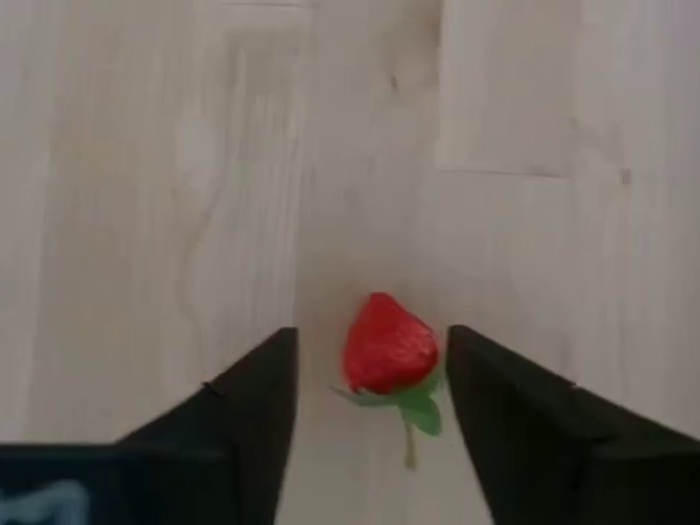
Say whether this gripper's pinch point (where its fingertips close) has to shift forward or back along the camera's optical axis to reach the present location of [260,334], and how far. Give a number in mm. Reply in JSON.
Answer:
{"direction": "forward", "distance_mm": 68}

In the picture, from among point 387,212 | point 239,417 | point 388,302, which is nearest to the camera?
point 239,417

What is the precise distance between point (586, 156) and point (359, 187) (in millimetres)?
88

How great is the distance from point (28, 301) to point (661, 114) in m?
0.256

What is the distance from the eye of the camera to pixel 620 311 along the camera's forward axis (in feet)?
0.590

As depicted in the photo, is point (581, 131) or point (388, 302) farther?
point (581, 131)

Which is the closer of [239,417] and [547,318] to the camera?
[239,417]

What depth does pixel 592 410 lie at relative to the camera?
0.221 ft

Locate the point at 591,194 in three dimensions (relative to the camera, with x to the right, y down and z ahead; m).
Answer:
(0.092, -0.026, 0.182)

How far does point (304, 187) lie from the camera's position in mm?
181

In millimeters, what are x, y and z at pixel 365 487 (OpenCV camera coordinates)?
(6, 84, 174)

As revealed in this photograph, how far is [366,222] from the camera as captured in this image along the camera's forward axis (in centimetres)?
18.0

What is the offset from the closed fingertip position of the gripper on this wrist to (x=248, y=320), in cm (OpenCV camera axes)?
(-4.4, 0.2, 6.8)

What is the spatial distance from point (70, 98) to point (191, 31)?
55 mm

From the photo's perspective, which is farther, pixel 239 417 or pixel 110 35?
pixel 110 35

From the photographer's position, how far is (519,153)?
0.183 meters

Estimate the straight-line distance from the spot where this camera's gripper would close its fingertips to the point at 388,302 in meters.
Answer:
0.051

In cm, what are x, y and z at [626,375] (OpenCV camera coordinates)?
(10.3, 4.2, 17.8)

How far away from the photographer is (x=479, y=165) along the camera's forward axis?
0.182 meters

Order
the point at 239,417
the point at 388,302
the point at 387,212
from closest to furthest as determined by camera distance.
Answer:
the point at 239,417 → the point at 388,302 → the point at 387,212

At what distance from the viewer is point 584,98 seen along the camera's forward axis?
18.5 centimetres

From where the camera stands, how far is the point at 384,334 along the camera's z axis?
14.3 centimetres

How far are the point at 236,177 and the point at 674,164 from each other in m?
0.168

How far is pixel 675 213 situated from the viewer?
0.182 metres

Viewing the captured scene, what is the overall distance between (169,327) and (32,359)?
5.6 centimetres

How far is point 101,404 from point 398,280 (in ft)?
0.406

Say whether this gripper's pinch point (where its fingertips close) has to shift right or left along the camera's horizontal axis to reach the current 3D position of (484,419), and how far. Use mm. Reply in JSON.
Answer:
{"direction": "right", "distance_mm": 19}
